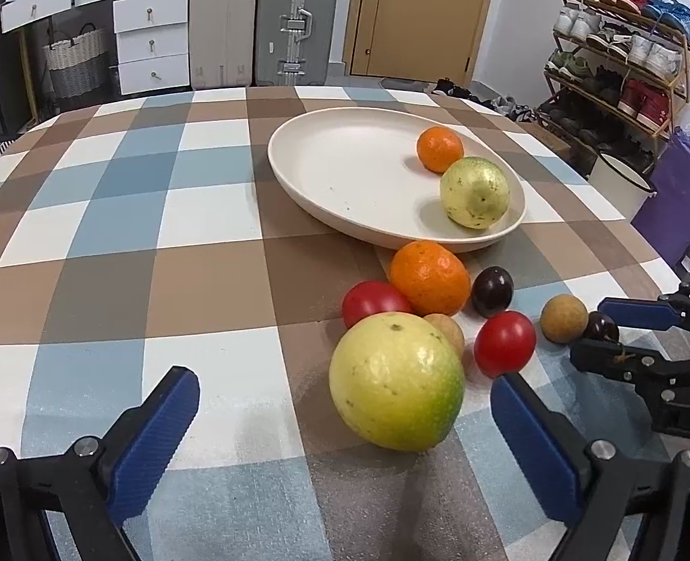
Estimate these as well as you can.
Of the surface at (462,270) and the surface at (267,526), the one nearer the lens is the surface at (267,526).
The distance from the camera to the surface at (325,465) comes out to 171 millimeters.
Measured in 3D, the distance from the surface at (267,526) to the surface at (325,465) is 45 millimeters.
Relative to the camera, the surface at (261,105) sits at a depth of 490 millimeters.
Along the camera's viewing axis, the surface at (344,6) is 2154 millimeters out.
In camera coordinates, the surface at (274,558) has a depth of 132 millimeters.
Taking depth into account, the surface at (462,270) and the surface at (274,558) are 202 millimeters apart.
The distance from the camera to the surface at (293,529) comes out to 145 millimeters.
